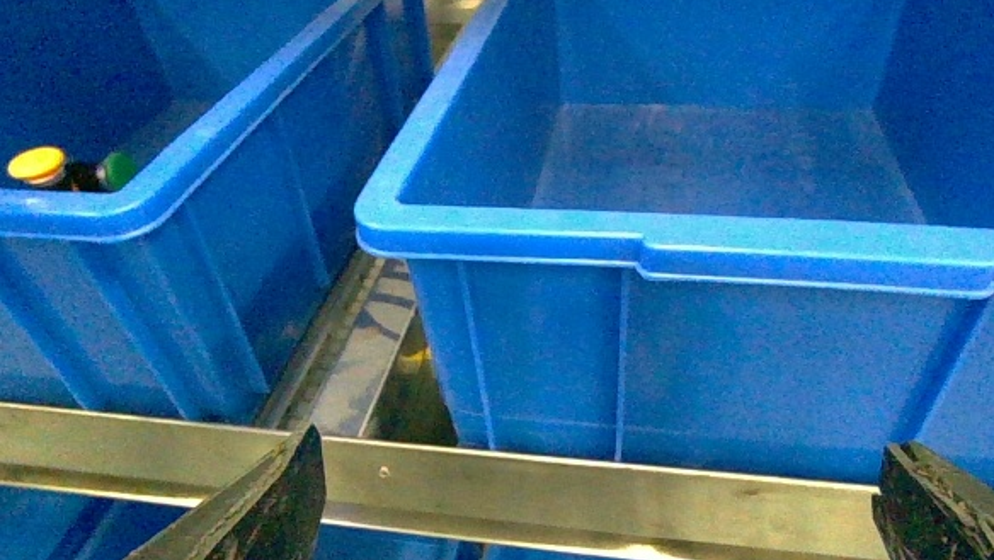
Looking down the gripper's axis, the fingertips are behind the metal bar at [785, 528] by 6.1 in.
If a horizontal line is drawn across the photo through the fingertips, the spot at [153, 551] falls below it.
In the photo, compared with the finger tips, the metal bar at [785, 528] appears lower.
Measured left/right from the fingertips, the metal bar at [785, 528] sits 4.2 in to the right.
